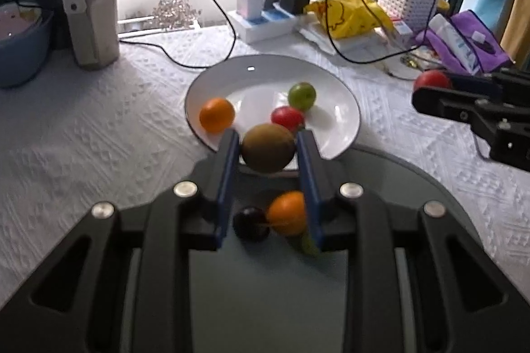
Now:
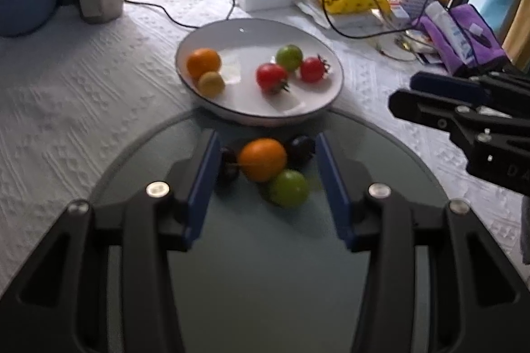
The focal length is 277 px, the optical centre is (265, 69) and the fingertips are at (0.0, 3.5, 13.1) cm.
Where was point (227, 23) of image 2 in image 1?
[233, 62]
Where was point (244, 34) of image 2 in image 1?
[252, 72]
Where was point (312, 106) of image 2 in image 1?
[334, 150]
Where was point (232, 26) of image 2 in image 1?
[239, 65]
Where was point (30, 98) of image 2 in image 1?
[34, 161]
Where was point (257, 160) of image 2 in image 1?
[288, 217]
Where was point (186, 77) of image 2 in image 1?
[198, 130]
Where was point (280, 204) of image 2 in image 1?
[313, 255]
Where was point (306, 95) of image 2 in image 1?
[324, 135]
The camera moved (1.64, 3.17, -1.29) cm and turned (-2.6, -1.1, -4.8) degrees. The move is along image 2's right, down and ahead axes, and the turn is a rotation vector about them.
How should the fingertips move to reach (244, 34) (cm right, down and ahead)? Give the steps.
In image 1: (252, 72)
Lens distortion: small
With the camera's turn undone = (252, 72) rotated by (2.6, 1.1, 4.8) degrees = (258, 59)
Disparity in y = 59 - 34 = 25 px
Pixels from centre = 59 - 69 = -10 px
Depth = (focal length * move down - pixels from centre * move ahead) / disparity = (277 * 3.17 - (-10) * (-1.29)) / 25 = (878.09 - 12.9) / 25 = 865.19 / 25 = 34.6 cm
Right of the camera = (x - centre x) * depth / focal length = (244 - 265) * 34.6 / 277 = -2.6 cm
Down from the camera = (y - centre y) * depth / focal length = (34 - 69) * 34.6 / 277 = -4.4 cm
Offset = (right, down, depth) - fingertips = (-2.6, -4.4, 34.6) - (0.0, 3.5, 13.1) = (-2.6, -7.9, 21.5) cm
If I closed now, would that point be between the fingertips? no
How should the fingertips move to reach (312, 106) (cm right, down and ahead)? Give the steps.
In image 1: (334, 150)
Lens distortion: too large to triangulate
Depth by eye ≈ 26.8 cm
Right of the camera = (x - centre x) * depth / focal length = (312 - 265) * 26.8 / 277 = 4.5 cm
Down from the camera = (y - centre y) * depth / focal length = (106 - 69) * 26.8 / 277 = 3.6 cm
Offset = (right, down, depth) - fingertips = (4.5, 3.6, 26.8) - (0.0, 3.5, 13.1) = (4.5, 0.1, 13.7) cm
If I closed now, would that point be between the fingertips? no
